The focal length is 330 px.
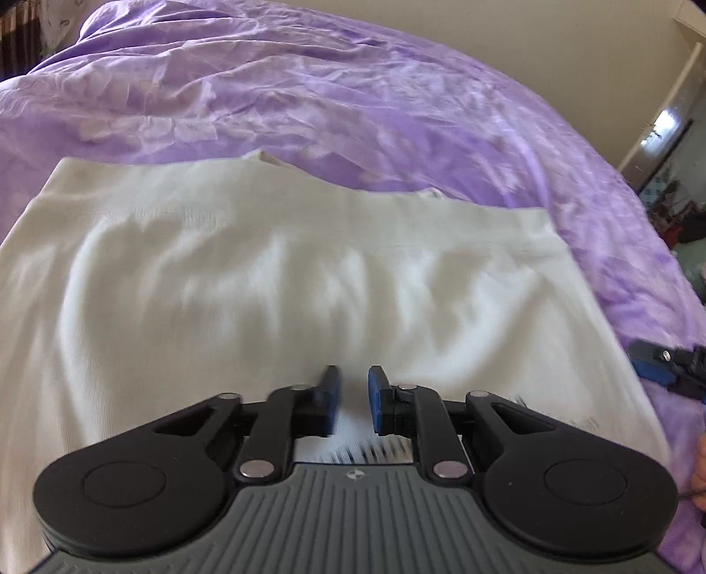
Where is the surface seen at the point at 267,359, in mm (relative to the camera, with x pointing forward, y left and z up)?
(153, 43, -31)

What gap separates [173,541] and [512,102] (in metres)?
0.94

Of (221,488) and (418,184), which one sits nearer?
(221,488)

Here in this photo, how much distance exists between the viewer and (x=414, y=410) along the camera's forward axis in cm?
9.0

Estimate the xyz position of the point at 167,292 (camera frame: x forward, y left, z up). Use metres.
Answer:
(0.148, 0.096, 0.002)

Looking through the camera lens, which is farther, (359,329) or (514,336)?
(514,336)

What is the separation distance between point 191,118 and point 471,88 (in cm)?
64.8

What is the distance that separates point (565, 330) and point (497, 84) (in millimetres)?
822

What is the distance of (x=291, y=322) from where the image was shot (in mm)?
170

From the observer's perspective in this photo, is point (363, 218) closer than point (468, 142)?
Yes

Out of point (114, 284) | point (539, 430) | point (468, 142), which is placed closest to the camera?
point (539, 430)

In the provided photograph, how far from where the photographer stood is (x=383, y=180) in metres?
0.27

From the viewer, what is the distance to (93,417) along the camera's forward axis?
0.10m

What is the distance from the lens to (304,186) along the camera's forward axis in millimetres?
220

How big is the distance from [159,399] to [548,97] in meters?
2.36

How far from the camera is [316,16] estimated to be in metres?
0.62

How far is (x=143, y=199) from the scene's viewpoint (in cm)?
16.9

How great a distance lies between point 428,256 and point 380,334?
3.25 inches

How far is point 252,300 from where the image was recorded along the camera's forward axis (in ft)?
0.55

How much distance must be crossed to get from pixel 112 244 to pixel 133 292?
1.45 inches

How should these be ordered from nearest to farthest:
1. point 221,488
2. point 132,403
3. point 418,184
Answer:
point 221,488
point 132,403
point 418,184

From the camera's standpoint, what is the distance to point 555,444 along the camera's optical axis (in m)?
0.06

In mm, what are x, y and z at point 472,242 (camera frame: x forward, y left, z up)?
(265, -99, 45)
